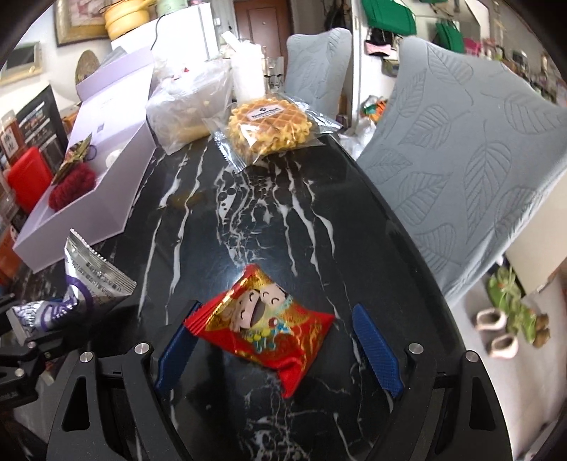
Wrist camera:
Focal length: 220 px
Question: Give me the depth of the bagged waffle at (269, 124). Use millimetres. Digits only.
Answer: 195

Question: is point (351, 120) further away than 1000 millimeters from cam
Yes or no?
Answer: yes

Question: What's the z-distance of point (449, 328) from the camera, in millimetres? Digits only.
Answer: 103

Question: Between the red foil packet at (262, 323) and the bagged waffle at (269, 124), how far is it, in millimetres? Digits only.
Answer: 184

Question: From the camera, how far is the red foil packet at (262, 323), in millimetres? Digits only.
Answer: 91

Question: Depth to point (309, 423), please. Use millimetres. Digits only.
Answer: 84

